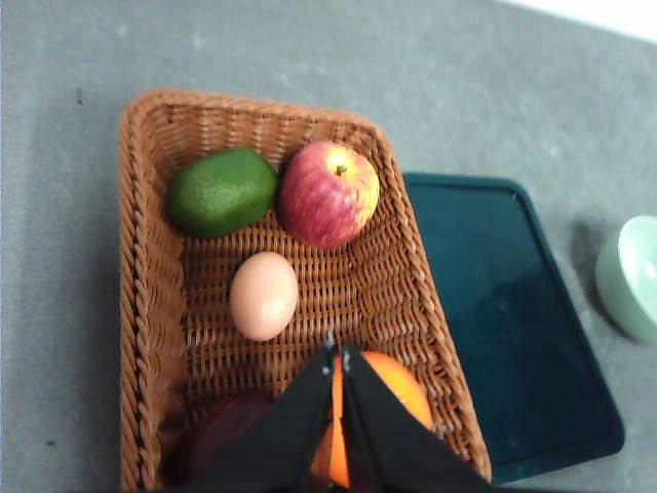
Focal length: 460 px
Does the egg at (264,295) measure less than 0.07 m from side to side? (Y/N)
Y
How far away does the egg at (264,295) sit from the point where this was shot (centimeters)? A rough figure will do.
Around 29 cm.
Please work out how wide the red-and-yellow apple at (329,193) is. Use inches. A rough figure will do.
Close to 3 in.
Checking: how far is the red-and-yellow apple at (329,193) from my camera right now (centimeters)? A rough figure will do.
Estimated at 31 cm.
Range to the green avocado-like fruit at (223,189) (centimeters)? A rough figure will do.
I'd say 30 cm.
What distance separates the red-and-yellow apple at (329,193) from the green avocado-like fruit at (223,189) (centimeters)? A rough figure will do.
Somewhere around 7 cm.
